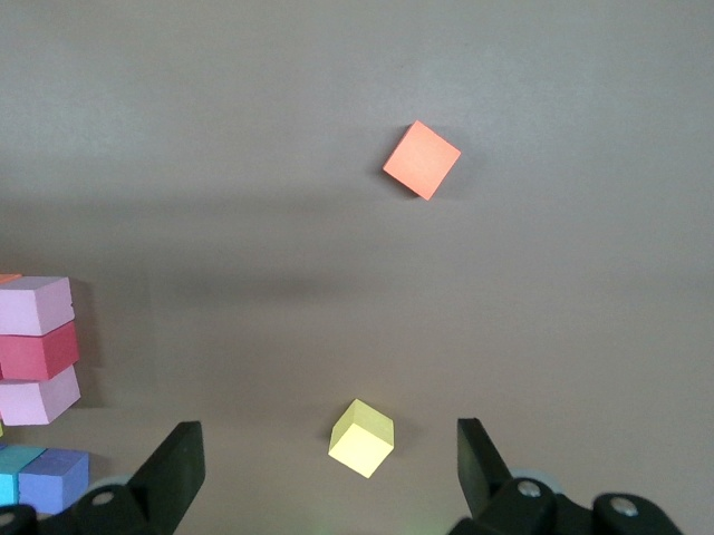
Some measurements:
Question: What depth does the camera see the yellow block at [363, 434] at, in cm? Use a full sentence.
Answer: The depth of the yellow block at [363, 434] is 54.8 centimeters.

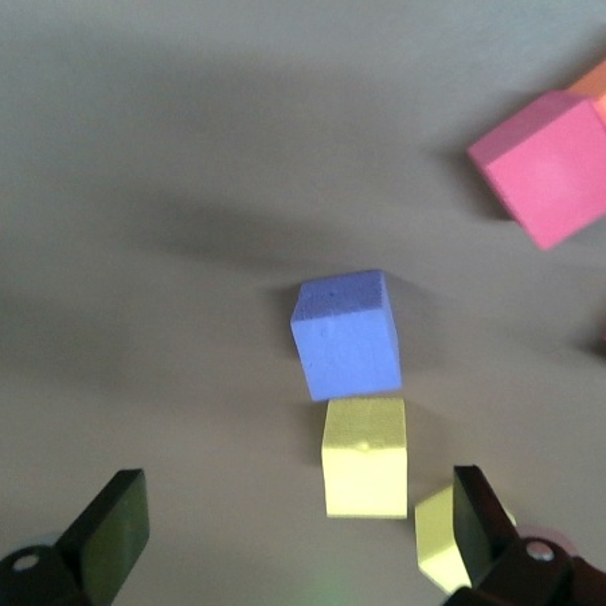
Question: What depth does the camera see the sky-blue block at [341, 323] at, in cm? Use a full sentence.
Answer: The depth of the sky-blue block at [341, 323] is 31.5 centimeters.

